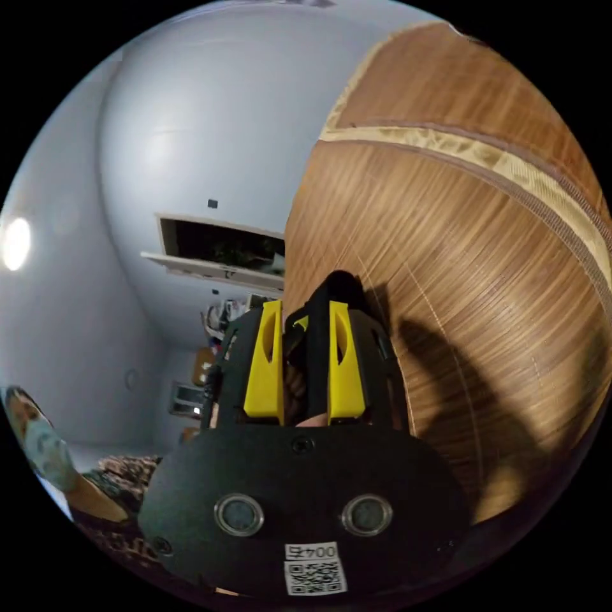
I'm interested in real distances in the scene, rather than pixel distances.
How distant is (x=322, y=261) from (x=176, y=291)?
138.26 inches

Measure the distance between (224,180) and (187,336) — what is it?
435.4 centimetres

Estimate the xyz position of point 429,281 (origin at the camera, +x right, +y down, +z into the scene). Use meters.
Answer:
(0.136, -0.032, 0.170)

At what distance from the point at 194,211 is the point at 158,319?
346.9 cm

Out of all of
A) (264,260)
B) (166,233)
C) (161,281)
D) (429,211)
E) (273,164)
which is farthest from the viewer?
(264,260)

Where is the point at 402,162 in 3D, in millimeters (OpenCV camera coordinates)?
(157, -245, 210)

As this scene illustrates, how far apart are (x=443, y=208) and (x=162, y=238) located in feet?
9.703

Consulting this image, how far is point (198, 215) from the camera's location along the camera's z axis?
1729 millimetres

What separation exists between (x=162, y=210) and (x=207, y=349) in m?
3.952

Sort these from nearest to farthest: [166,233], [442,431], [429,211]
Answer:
[442,431]
[429,211]
[166,233]

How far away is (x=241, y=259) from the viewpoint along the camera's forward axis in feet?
10.989

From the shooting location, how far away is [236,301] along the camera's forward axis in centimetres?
289.9

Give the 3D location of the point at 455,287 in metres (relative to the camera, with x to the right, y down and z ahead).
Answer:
(0.144, -0.023, 0.138)

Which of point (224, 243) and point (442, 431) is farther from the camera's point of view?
point (224, 243)

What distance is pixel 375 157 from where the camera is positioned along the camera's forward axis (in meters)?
0.286

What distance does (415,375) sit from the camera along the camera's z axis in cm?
16.9

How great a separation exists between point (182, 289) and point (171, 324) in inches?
66.43

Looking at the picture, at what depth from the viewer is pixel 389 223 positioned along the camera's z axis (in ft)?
0.805

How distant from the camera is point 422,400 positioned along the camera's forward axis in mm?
153

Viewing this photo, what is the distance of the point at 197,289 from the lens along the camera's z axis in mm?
2846

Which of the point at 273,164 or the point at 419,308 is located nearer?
the point at 419,308

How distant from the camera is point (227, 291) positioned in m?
2.888

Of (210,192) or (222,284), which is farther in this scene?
(222,284)
